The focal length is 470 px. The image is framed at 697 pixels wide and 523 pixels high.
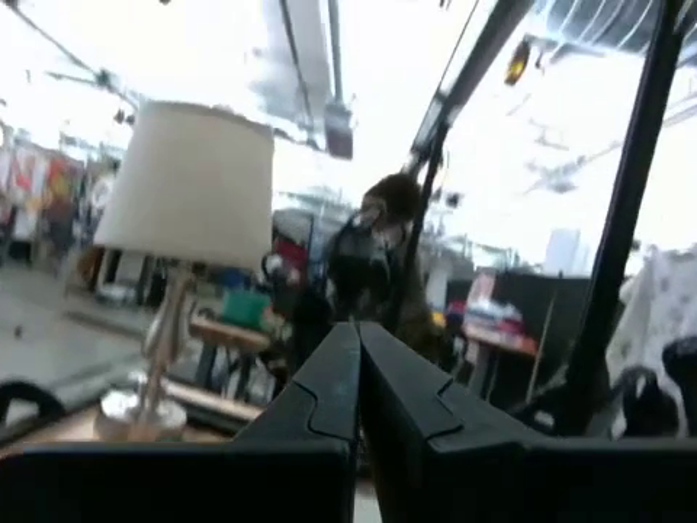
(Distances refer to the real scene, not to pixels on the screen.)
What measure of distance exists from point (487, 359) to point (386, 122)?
2.63 metres

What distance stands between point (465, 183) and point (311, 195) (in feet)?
5.41

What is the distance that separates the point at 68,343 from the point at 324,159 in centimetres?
314.0

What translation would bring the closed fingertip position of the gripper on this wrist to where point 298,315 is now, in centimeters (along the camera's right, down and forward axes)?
(-6.3, 4.5, 45.1)

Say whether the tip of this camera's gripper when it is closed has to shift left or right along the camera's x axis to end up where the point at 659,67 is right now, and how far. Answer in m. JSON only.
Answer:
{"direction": "right", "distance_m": 0.476}

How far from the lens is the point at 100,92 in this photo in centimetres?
506.9

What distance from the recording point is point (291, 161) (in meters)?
5.22

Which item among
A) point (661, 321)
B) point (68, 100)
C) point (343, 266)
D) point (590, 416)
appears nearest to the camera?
point (343, 266)

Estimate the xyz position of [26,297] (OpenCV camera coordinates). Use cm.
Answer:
(-363.7, 40.2, 503.8)

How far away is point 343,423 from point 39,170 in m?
6.13

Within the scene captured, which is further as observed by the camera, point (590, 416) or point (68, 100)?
point (68, 100)

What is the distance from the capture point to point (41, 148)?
497.4cm

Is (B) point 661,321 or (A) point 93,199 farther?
(A) point 93,199

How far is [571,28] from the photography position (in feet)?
7.59

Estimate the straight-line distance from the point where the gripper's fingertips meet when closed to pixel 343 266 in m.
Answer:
0.47

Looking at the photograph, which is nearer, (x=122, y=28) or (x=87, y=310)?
(x=122, y=28)

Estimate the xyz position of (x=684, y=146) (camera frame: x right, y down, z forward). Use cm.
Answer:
(221.2, -76.2, 324.1)

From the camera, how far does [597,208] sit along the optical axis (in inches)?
175.56

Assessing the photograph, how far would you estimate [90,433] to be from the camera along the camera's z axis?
625mm

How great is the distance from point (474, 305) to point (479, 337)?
55.7 centimetres

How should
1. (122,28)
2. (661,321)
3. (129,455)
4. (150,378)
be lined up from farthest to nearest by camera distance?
1. (122,28)
2. (661,321)
3. (150,378)
4. (129,455)

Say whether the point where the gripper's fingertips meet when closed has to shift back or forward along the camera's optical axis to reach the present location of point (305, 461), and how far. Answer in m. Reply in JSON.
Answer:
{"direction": "back", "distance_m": 0.075}

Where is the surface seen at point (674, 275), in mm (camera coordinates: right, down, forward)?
(1707, 73, 2571)

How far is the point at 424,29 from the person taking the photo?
3600 millimetres

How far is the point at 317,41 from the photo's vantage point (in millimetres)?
4065

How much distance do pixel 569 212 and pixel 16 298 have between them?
5851 millimetres

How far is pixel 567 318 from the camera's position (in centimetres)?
389.0
